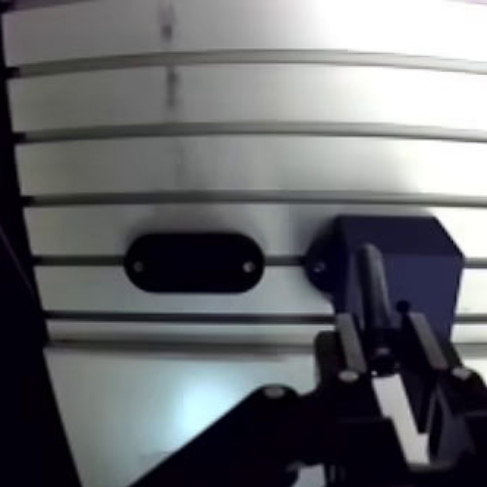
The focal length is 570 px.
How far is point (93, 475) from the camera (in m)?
0.507
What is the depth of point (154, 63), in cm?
35.7
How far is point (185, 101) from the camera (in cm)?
36.5
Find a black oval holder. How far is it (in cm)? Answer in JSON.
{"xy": [175, 263], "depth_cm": 40.1}
